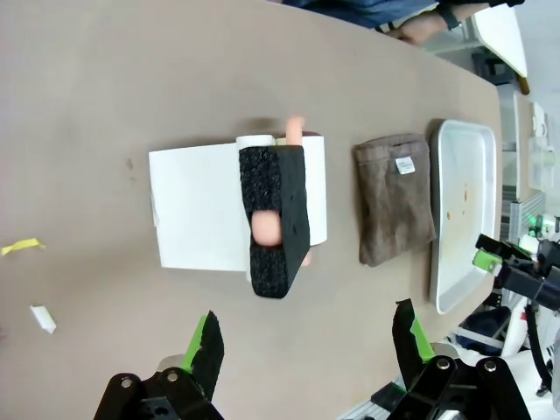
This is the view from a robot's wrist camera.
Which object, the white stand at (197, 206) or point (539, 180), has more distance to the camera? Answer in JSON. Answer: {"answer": "point (539, 180)"}
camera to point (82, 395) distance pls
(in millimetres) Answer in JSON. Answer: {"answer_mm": 234}
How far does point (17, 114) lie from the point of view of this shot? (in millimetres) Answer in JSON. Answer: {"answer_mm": 187}
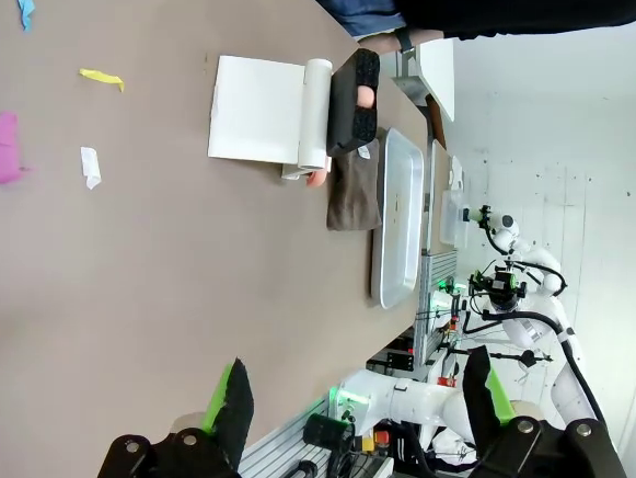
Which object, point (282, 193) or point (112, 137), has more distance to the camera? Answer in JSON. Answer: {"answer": "point (282, 193)"}
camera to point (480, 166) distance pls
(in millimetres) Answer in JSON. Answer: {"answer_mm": 3460}
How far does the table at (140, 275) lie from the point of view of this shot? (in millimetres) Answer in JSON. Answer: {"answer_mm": 299}
